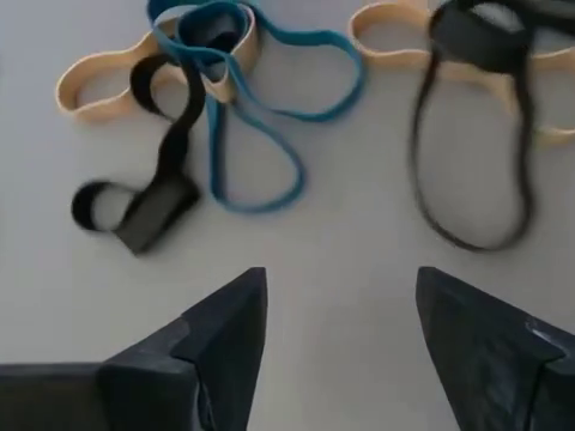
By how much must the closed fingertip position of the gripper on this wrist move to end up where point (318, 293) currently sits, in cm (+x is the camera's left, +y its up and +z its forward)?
(-0.2, -2.5, 11.2)

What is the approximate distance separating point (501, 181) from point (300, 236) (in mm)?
118

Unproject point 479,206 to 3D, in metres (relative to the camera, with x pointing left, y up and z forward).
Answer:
(-0.108, 0.005, 0.212)

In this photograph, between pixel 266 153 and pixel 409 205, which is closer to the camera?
pixel 409 205

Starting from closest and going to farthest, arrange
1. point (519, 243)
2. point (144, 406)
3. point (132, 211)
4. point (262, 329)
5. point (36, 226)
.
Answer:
point (144, 406)
point (262, 329)
point (519, 243)
point (132, 211)
point (36, 226)

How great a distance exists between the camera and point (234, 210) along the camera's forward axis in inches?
9.39

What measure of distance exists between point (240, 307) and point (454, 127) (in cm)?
19.1

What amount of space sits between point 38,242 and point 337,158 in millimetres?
202

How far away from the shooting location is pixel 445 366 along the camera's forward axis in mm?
87

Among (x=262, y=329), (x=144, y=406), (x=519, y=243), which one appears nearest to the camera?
(x=144, y=406)

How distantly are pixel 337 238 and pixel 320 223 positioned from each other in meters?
0.013

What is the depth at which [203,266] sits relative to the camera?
23.7 centimetres

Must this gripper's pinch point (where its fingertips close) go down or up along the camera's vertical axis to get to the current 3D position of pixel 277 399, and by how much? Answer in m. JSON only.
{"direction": "down", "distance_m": 0.083}

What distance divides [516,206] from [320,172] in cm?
11.2

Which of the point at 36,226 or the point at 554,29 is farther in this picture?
the point at 36,226

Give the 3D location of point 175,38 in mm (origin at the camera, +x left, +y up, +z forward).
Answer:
(69, 109, 242)

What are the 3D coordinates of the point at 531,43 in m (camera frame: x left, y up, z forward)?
(-0.129, 0.091, 0.199)

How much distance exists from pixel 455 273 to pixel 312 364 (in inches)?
3.72

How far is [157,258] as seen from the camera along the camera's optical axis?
0.243 m

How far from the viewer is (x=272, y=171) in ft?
0.780

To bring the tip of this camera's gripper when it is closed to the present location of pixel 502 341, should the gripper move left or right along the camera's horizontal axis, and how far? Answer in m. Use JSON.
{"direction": "right", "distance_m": 0.022}

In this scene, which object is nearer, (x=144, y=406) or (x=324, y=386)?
(x=144, y=406)

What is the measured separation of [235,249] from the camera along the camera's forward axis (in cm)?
23.5

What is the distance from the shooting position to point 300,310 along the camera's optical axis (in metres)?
0.221

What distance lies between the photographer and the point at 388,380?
0.207m

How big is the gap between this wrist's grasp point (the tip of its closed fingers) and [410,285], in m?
0.118

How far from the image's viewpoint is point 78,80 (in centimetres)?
27.2
